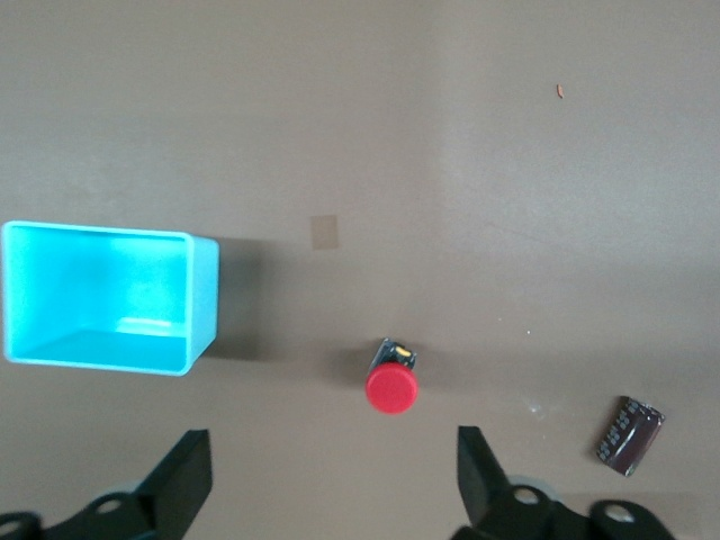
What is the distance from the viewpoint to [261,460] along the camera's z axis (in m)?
0.407

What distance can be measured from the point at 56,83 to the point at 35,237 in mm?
145

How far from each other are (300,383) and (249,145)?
0.216 m

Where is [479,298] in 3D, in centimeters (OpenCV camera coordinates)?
(10.2, 2.1, 38.4)

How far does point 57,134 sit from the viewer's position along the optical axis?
38.4 cm

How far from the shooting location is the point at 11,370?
1.342ft

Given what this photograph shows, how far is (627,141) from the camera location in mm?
365

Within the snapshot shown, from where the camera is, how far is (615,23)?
1.170 ft

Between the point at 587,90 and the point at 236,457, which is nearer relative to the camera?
the point at 587,90

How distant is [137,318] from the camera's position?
400 millimetres

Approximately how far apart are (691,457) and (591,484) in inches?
3.58

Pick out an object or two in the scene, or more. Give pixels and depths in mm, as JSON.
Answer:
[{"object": "cyan tray", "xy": [114, 352], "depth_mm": 359}]

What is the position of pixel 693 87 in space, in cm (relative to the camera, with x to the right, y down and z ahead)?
(27.3, -15.6, 35.9)

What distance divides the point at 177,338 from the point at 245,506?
17.4 centimetres

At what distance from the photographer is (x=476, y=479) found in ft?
0.406

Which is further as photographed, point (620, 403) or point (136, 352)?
point (620, 403)

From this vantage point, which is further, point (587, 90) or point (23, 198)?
point (23, 198)

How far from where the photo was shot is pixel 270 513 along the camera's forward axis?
41.1 centimetres
